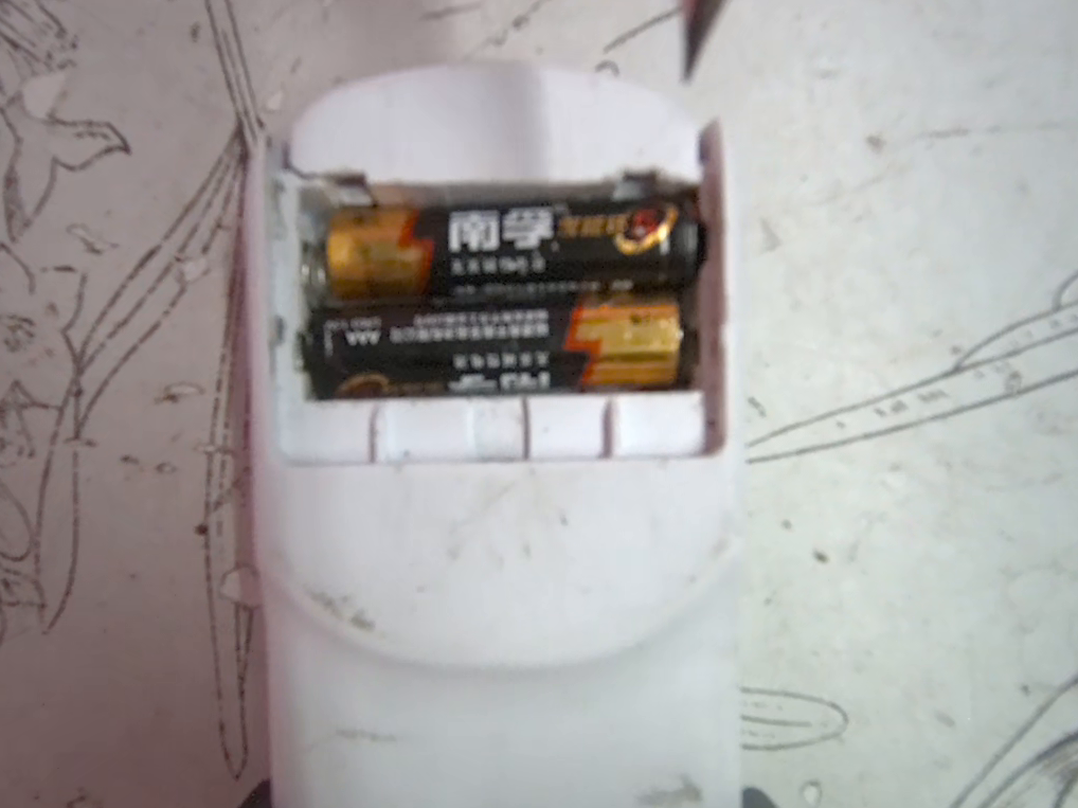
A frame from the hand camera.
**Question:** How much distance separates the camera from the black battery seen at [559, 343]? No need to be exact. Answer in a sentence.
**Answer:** The distance from the camera to the black battery seen at [559, 343] is 8 centimeters.

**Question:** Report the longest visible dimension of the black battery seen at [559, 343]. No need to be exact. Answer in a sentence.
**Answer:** The physical length of the black battery seen at [559, 343] comes to roughly 4 centimeters.

